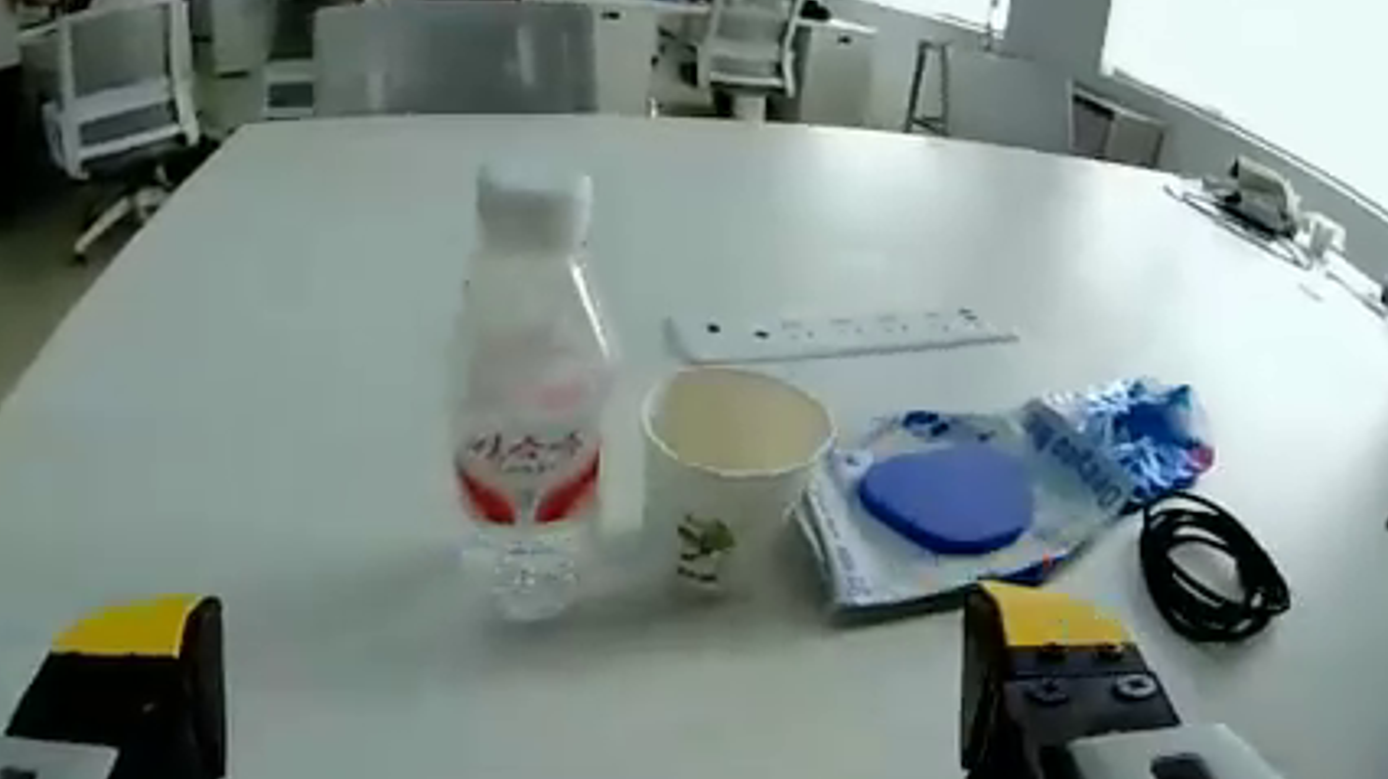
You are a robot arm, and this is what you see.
[request] If we keep only the pixel columns to the left of the white power strip's center, is the blue disc's center kept?
A. yes B. no
[reply] B. no
[request] Using top-left origin pixel coordinates, which of the blue disc or the white power strip has the maximum vertical coordinate?
A. the white power strip B. the blue disc
[reply] B. the blue disc
[request] If a sorter got both items wrong, which would it have put in the 'small' bin: the white lid or the paper cup?
A. the white lid B. the paper cup
[reply] B. the paper cup
[request] To guide a person at the camera from the white lid to the blue disc, do I say go left or right?
A. right B. left
[reply] A. right
[request] If held right in front of the wrist camera, which would block less of the view, the paper cup or the white lid?
A. the white lid B. the paper cup
[reply] A. the white lid
